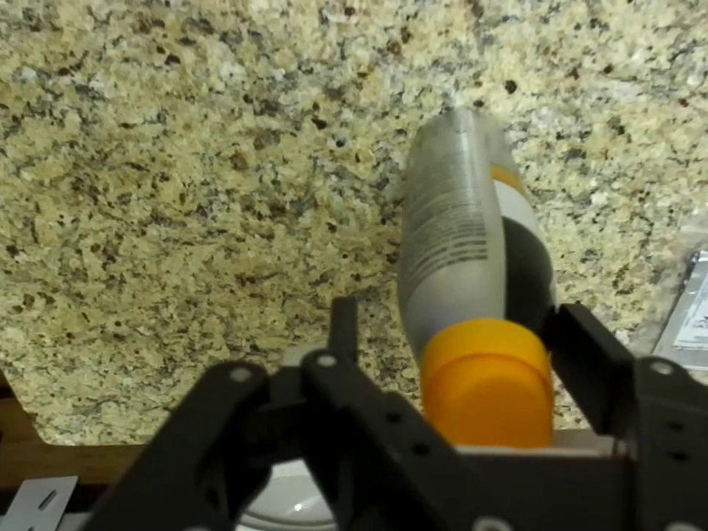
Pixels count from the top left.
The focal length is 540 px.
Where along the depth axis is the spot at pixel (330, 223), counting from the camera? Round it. 12 in
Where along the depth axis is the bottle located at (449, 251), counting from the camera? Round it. 7 in
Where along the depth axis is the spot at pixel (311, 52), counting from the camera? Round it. 11 in
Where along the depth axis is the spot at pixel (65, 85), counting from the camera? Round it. 11 in
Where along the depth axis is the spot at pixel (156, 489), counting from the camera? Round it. 3 in
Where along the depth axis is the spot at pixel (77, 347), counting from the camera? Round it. 15 in
